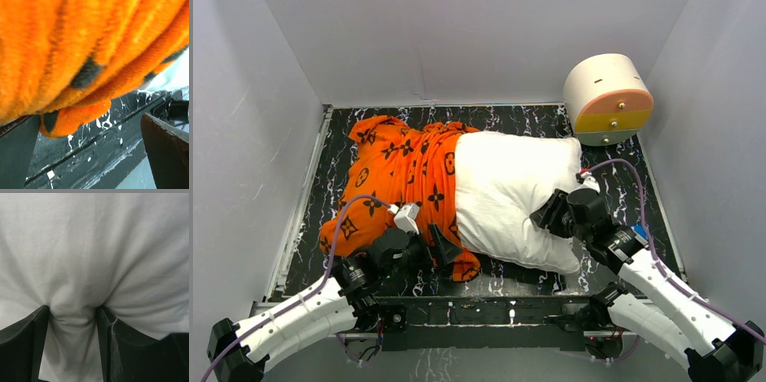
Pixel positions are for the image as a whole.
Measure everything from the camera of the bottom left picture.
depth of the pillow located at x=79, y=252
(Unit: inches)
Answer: Approx. 4.5 in
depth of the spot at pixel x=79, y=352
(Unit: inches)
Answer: Approx. 5.8 in
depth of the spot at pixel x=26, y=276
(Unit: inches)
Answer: Approx. 5.2 in
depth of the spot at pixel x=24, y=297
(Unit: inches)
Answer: Approx. 5.6 in
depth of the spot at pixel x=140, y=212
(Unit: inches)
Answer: Approx. 4.0 in
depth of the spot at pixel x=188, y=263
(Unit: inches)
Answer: Approx. 4.6 in
